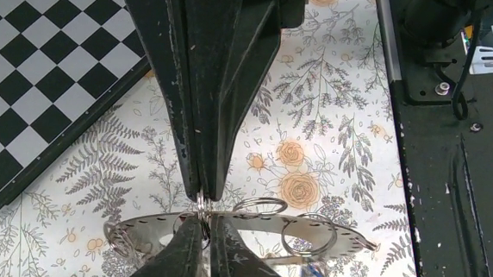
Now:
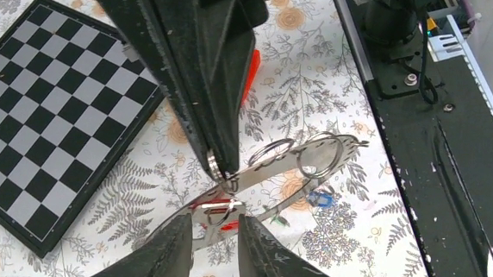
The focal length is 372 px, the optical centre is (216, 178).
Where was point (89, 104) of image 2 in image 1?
[79, 44]
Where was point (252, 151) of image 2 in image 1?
[255, 133]
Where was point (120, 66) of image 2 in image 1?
[122, 7]
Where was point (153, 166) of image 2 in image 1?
[142, 129]
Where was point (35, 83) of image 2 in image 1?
[19, 6]
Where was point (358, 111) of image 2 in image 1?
[378, 112]
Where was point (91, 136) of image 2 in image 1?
[76, 82]
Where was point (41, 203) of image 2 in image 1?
[5, 147]
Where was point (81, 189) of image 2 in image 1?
[54, 140]
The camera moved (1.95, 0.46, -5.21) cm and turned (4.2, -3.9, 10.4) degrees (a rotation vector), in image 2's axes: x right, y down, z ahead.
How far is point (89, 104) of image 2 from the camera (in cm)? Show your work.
Same point in image 1: (79, 44)
Lens distortion: small
With the camera's turn undone = (79, 44) rotated by (-4.2, 3.9, -10.4) degrees = (91, 100)
Parallax in y = 100 - 104 = -4 px, too small to triangulate
Depth ~ 51.4 cm
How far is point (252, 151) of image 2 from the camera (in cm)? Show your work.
Same point in image 1: (255, 133)
Lens distortion: small
With the camera's turn undone = (255, 133) rotated by (-4.2, 3.9, -10.4) degrees = (274, 151)
Parallax in x = 274 - 252 = 22 px
Pixels from centre = 274 - 216 = 58 px
Depth = (focal length * move right - pixels from centre * move ahead) / parallax = (372 * 1.95 - 58 * (-5.21)) / 22 = (725.4 - (-302.18)) / 22 = 1027.58 / 22 = 46.7 cm
